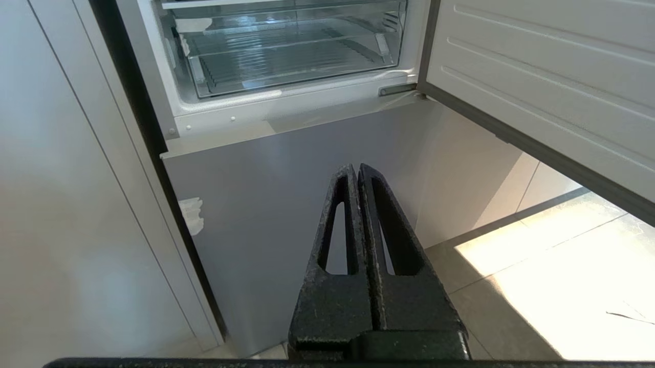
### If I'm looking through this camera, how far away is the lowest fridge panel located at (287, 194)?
71.8 centimeters

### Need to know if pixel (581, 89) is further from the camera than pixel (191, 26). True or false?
false

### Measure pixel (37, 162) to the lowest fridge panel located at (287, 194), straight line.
44.1 centimeters

